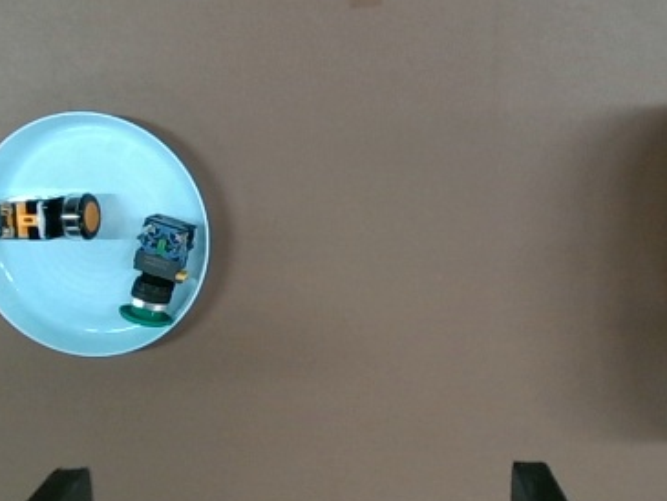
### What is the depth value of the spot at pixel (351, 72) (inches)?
It's roughly 20.1 in from the lens.

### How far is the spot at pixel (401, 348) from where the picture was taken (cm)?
Estimated at 54.8 cm.

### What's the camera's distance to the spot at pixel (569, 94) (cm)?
Close to 50.0 cm.

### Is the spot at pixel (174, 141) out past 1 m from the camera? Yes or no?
No.

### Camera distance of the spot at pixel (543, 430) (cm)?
The spot at pixel (543, 430) sits about 55.2 cm away.

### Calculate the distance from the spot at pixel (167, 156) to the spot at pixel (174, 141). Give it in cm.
My estimate is 1.5 cm.

